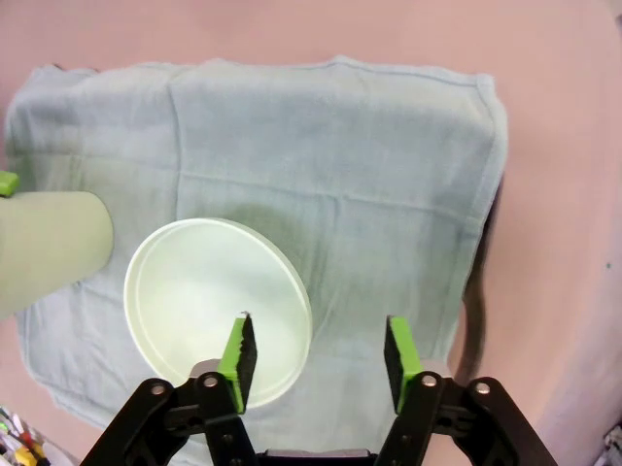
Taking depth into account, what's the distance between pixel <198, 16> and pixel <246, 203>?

14.1 centimetres.

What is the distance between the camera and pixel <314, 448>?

25.3 centimetres.

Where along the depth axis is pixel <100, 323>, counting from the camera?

26.7 centimetres.

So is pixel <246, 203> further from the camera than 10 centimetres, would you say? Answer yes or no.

Yes.

